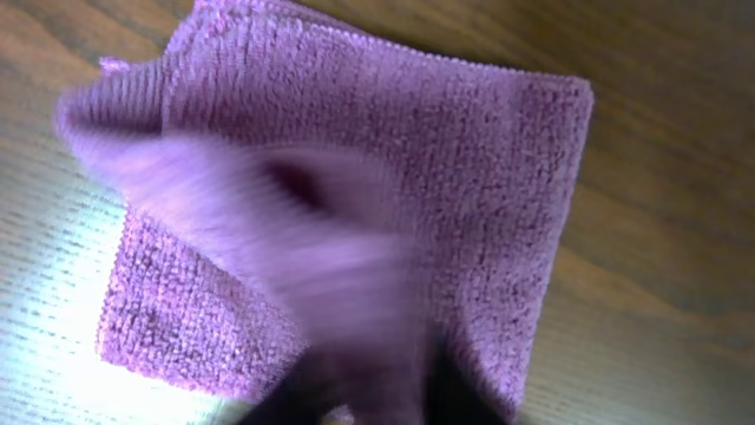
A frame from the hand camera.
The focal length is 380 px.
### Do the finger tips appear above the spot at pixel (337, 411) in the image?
Yes.

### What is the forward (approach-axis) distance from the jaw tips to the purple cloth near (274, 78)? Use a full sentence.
In the pointing direction, the distance still to close between the jaws and the purple cloth near (274, 78) is 71 millimetres.

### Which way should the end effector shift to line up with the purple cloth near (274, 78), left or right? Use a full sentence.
To bring the tool in line with the purple cloth near (274, 78), nudge it left.

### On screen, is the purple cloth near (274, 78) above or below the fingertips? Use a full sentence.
In the picture, the purple cloth near (274, 78) is above the fingertips.

